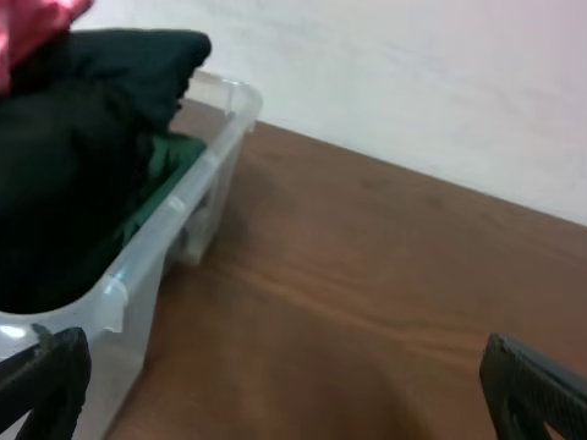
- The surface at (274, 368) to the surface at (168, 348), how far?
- Close to 0.075 meters.
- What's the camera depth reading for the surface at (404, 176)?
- It's about 0.582 meters away.
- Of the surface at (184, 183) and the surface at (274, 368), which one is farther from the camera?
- Farther: the surface at (274, 368)
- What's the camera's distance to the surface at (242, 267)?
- The surface at (242, 267) sits about 0.352 meters away.
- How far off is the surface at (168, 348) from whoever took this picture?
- Looks like 0.270 meters.
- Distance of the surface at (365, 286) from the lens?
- I'd say 0.368 meters.
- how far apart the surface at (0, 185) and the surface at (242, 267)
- ~0.218 meters
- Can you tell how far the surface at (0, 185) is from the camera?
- 0.153 meters from the camera.
